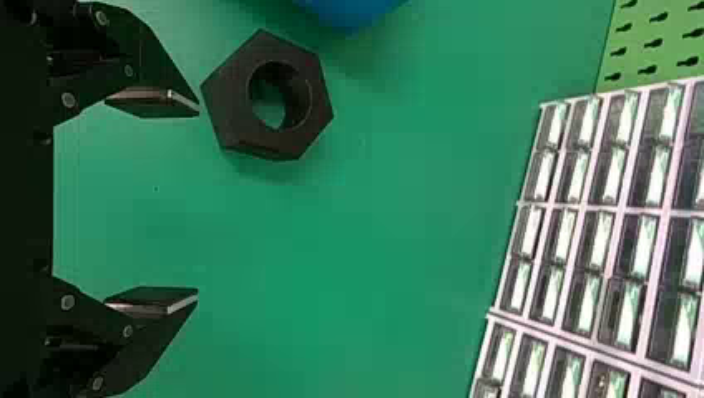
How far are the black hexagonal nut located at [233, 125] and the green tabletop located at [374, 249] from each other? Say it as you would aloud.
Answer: twenty centimetres
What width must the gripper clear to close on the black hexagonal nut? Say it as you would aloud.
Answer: ten centimetres
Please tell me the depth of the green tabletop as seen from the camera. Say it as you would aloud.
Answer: thirty-nine centimetres
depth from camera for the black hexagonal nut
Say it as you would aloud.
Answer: twenty-five centimetres
